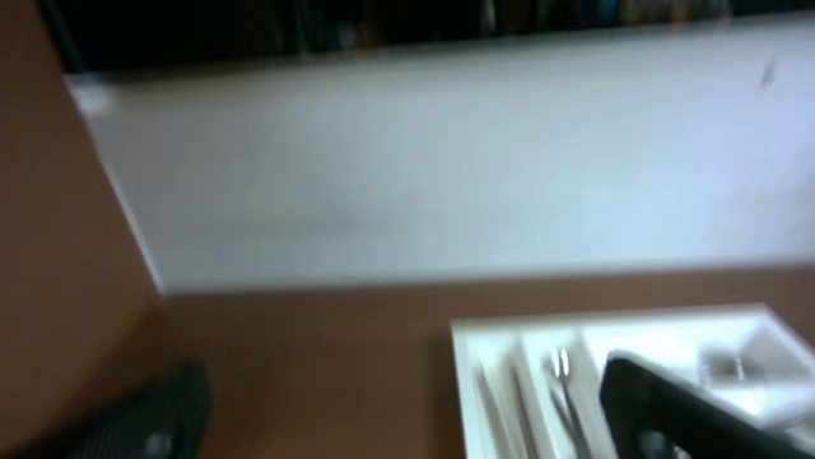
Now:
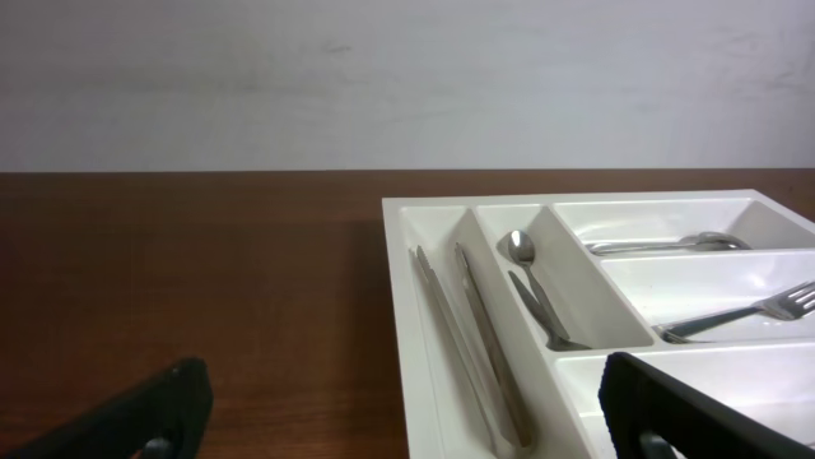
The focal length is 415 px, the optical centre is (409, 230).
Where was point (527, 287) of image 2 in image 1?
[564, 406]
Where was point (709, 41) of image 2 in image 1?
[728, 168]
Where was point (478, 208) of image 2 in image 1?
[524, 333]
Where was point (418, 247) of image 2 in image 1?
[480, 367]
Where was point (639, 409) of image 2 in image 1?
on the gripper
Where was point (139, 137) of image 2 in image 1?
[272, 264]
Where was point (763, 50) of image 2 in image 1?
[782, 171]
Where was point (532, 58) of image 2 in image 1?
[570, 192]
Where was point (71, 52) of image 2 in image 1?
[230, 214]
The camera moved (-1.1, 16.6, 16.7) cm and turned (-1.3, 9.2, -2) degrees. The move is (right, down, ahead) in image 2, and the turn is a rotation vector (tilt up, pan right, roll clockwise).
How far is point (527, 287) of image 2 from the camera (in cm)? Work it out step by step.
Same point in image 1: (564, 406)
Lens distortion: small
With the camera's turn undone = (564, 406) rotated by (1.3, -9.2, 2) degrees = (485, 392)
Parallax in y = 392 - 287 = 105 px
Pixels from centre = 392 - 230 = 162 px
Depth = (focal length × move down - pixels from centre × move ahead) / parallax = (415 × 16.6 - 162 × 16.7) / 105 = (6889 - 2705.4) / 105 = 4183.6 / 105 = 39.8 cm
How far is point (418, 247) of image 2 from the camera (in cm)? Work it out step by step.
Same point in image 1: (480, 367)
Lens distortion: small
With the camera's turn undone = (480, 367) rotated by (1.3, -9.2, 2) degrees = (408, 356)
Parallax in y = 356 - 247 = 109 px
Pixels from centre = 356 - 230 = 126 px
Depth = (focal length × move down - pixels from centre × move ahead) / parallax = (415 × 16.6 - 126 × 16.7) / 109 = (6889 - 2104.2) / 109 = 4784.8 / 109 = 43.9 cm
